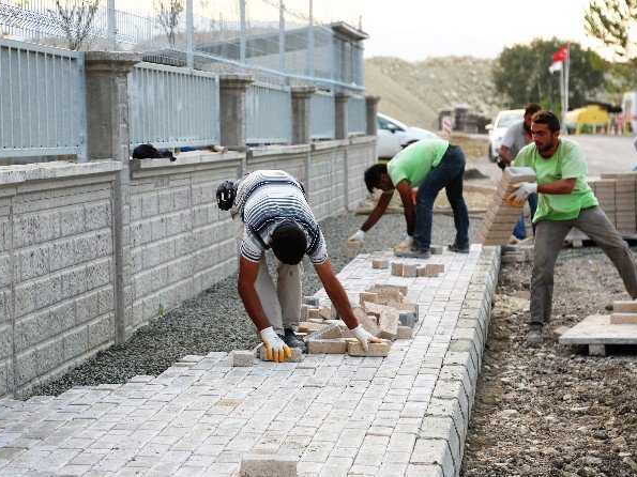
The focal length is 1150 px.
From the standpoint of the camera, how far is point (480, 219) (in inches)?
789

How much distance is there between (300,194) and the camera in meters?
7.76

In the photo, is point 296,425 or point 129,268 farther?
point 129,268

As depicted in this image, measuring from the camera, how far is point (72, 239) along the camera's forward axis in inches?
312

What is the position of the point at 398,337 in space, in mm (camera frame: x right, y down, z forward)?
(591, 729, 8503)

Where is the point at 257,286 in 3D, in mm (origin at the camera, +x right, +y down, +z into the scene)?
(-427, 333, 8068)

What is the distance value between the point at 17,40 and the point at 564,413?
4.30 m

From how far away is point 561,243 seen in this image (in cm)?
967

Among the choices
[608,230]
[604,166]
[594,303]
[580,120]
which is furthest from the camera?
[580,120]

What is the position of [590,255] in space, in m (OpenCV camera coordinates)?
(3.56, 0.22, 15.14)

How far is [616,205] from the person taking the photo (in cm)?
1568

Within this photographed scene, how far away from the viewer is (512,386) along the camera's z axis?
821 centimetres

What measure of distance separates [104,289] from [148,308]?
111 cm

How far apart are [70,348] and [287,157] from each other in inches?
344

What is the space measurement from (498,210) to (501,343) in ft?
5.97

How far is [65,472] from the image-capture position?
5.24m

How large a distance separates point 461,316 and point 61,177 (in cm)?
358

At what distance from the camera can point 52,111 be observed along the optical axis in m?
8.04

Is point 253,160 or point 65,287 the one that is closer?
point 65,287

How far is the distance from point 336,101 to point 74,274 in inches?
577

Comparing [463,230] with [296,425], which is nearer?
[296,425]

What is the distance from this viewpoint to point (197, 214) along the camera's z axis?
11252 mm

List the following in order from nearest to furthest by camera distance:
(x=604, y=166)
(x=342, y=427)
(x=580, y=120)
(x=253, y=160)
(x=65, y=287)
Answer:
1. (x=342, y=427)
2. (x=65, y=287)
3. (x=253, y=160)
4. (x=604, y=166)
5. (x=580, y=120)
